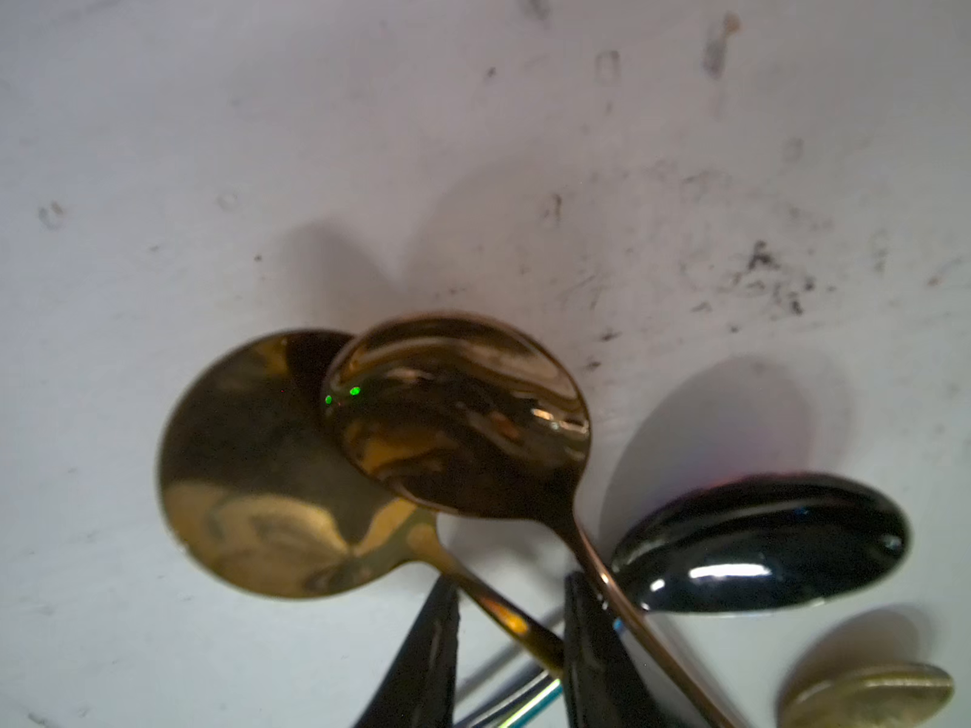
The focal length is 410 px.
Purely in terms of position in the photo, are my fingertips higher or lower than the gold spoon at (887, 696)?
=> The fingertips are higher in the photo.
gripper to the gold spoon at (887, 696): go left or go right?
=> I'm going with right.
